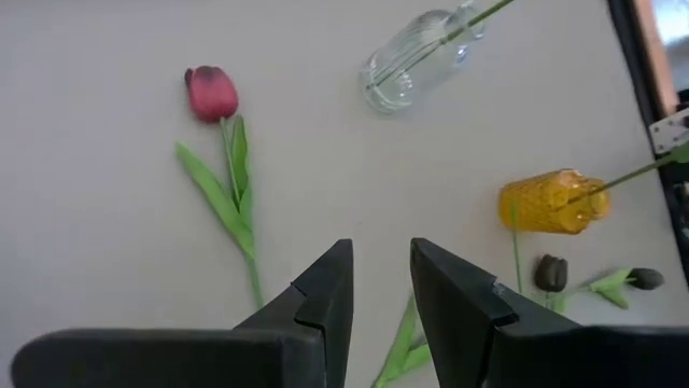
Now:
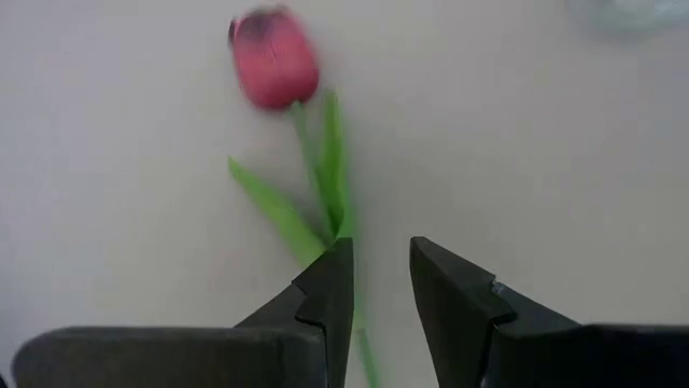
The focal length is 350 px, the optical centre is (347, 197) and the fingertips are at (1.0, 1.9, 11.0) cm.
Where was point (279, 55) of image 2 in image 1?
[219, 91]
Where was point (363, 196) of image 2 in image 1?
[257, 181]
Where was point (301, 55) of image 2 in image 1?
[231, 93]
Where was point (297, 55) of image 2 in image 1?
[229, 93]
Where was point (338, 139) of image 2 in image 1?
[246, 143]
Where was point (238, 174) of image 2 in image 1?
[182, 154]
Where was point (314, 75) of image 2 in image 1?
[235, 106]
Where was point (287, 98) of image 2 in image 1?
[219, 115]
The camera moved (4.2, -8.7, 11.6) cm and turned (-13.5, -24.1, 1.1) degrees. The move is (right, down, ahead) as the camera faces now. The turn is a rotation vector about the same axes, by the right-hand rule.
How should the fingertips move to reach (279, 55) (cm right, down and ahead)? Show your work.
Match in image 1: (219, 91)
Lens distortion: small
Corrected for the turn = (219, 91) rotated by (13.5, 24.1, -1.1) degrees = (364, 3)
Parallax in x = 364 - 279 = 85 px
Pixels from centre = 364 - 347 = 17 px
Depth = (focal length * move right - pixels from centre * move ahead) / parallax = (350 * 4.2 - 17 * 11.6) / 85 = (1470 - 197.2) / 85 = 1272.8 / 85 = 15.0 cm
Right of the camera = (x - centre x) * depth / focal length = (279 - 347) * 15.0 / 350 = -2.9 cm
Down from the camera = (y - centre y) * depth / focal length = (55 - 197) * 15.0 / 350 = -6.1 cm
Offset = (right, down, depth) - fingertips = (-2.9, -6.1, 15.0) - (1.0, 1.9, 11.0) = (-3.9, -8.0, 4.0) cm
Between the fingers? no
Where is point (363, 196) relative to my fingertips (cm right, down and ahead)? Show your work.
Match in image 1: (257, 181)
Lens distortion: small
Corrected for the turn = (257, 181) rotated by (13.5, 24.1, -1.1) degrees = (406, 96)
Parallax in y = 96 - 196 = -100 px
Pixels from centre = 96 - 197 = -101 px
Depth = (focal length * move down - pixels from centre * move ahead) / parallax = (350 * (-8.7) - (-101) * 11.6) / (-100) = (-3045 - (-1171.6)) / (-100) = -1873.4 / (-100) = 18.7 cm
Right of the camera = (x - centre x) * depth / focal length = (363 - 347) * 18.7 / 350 = 0.9 cm
Down from the camera = (y - centre y) * depth / focal length = (196 - 197) * 18.7 / 350 = -0.1 cm
Offset = (right, down, depth) - fingertips = (0.9, -0.1, 18.7) - (1.0, 1.9, 11.0) = (-0.1, -2.0, 7.7) cm
Between the fingers? no
